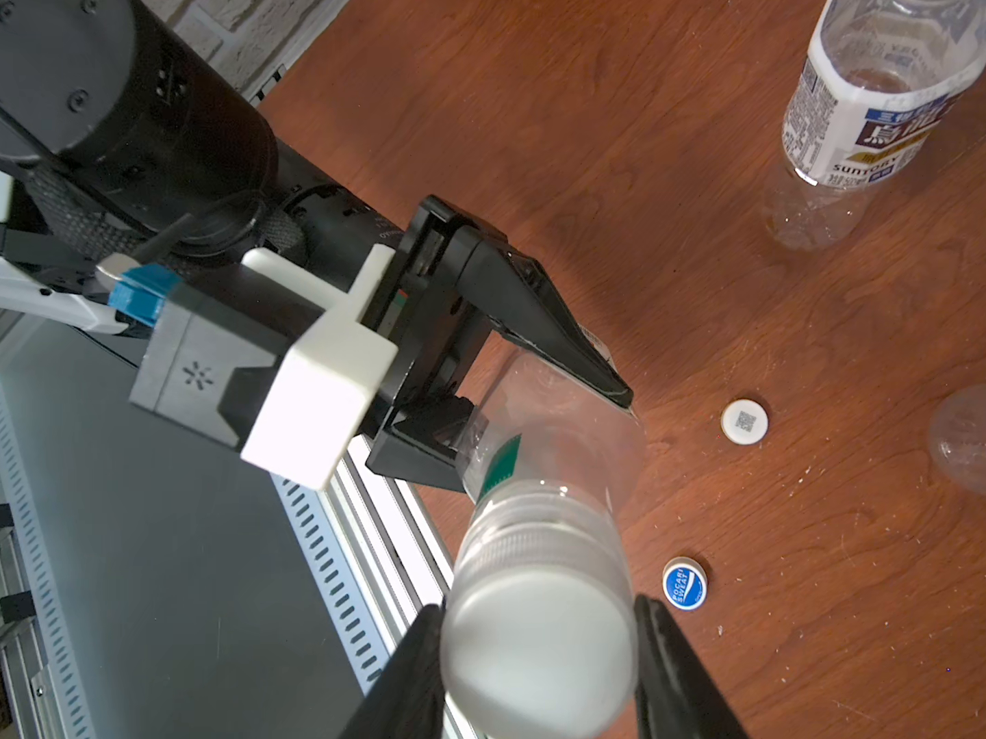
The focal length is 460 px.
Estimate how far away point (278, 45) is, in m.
0.555
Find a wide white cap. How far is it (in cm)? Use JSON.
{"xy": [537, 640], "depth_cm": 8.2}
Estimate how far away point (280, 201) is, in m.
0.185
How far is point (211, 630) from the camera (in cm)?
46.4
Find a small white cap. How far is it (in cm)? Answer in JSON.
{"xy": [742, 417], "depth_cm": 33.0}
